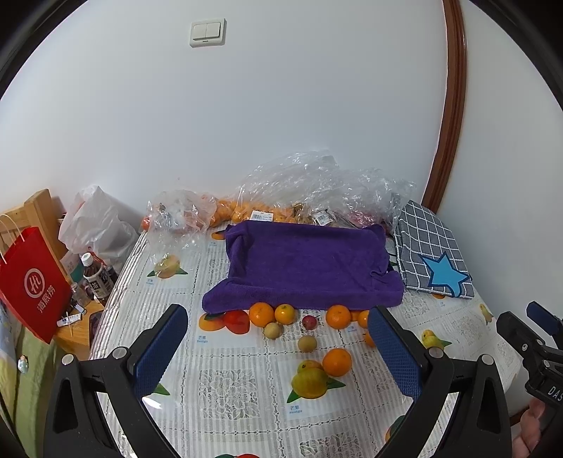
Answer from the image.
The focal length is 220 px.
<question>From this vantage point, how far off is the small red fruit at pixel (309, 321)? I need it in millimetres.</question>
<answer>327 mm</answer>
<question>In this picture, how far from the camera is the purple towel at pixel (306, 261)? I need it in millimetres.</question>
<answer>462 mm</answer>
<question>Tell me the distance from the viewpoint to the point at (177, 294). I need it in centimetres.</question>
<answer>35.9 cm</answer>
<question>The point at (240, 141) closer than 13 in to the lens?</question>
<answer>No</answer>
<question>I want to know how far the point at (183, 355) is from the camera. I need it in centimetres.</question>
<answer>27.1 cm</answer>
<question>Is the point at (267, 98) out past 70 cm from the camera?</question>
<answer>No</answer>
